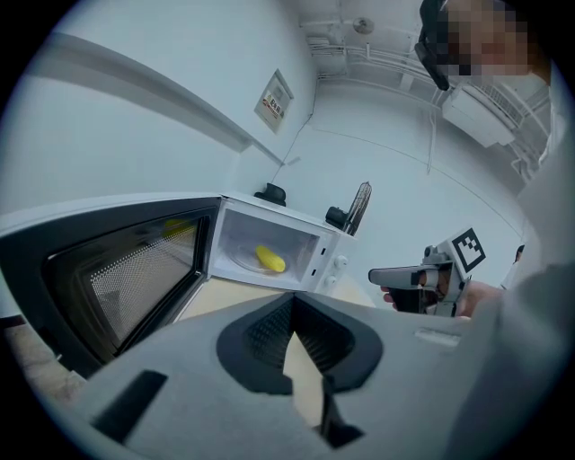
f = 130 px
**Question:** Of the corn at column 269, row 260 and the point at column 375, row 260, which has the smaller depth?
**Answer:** the corn at column 269, row 260

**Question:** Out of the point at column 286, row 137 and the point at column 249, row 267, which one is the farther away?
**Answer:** the point at column 286, row 137

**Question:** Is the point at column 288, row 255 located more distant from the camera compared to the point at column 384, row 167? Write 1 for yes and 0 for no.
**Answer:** 0

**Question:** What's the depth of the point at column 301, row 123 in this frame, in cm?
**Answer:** 164 centimetres

